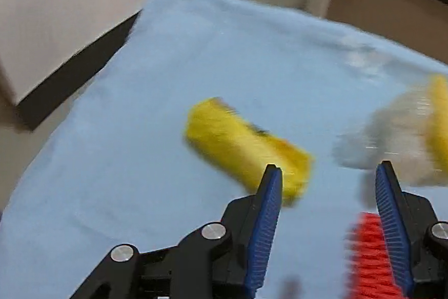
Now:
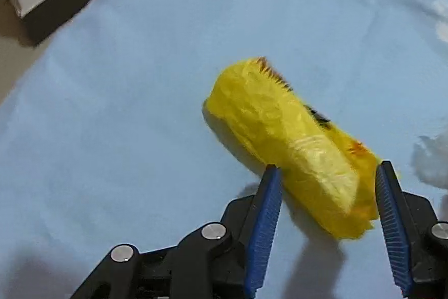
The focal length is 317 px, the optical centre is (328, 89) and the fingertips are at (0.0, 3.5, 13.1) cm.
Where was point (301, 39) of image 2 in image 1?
[243, 82]
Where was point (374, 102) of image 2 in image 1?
[299, 116]
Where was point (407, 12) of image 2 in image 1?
[323, 50]
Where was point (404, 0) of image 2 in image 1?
[318, 42]
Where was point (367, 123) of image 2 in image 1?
[295, 131]
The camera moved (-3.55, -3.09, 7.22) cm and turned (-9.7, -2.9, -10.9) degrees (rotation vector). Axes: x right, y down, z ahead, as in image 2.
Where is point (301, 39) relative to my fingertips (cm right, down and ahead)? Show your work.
Same point in image 1: (243, 82)
Lens distortion: too large to triangulate
Depth ≈ 18.0 cm
Right of the camera = (x − centre x) × depth ÷ focal length = (301 − 328) × 18.0 ÷ 317 = -1.5 cm
Down from the camera = (y − centre y) × depth ÷ focal length = (39 − 89) × 18.0 ÷ 317 = -2.8 cm
Offset = (right, down, depth) − fingertips = (-1.5, -2.8, 18.0) − (0.0, 3.5, 13.1) = (-1.5, -6.3, 4.9) cm
Would closing now pinch that exact spot? no
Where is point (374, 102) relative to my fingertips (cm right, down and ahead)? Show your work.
Same point in image 1: (299, 116)
Lens distortion: small
Without the rotation = (299, 116) rotated by (9.7, 2.9, 10.9) degrees = (316, 58)
Parallax in x = 316 − 374 = -58 px
Pixels from centre = 316 − 328 = -12 px
Depth = (focal length × move right − pixels from centre × move ahead) ÷ parallax = (317 × (-3.55) − (-12) × 7.22) ÷ (-58) = (-1125.35 − (-86.64)) ÷ (-58) = -1038.71 ÷ (-58) = 17.9 cm
Right of the camera = (x − centre x) × depth ÷ focal length = (374 − 328) × 17.9 ÷ 317 = 2.6 cm
Down from the camera = (y − centre y) × depth ÷ focal length = (102 − 89) × 17.9 ÷ 317 = 0.7 cm
Offset = (right, down, depth) − fingertips = (2.6, 0.7, 17.9) − (0.0, 3.5, 13.1) = (2.6, -2.8, 4.8) cm
Would closing now pinch that exact spot? no
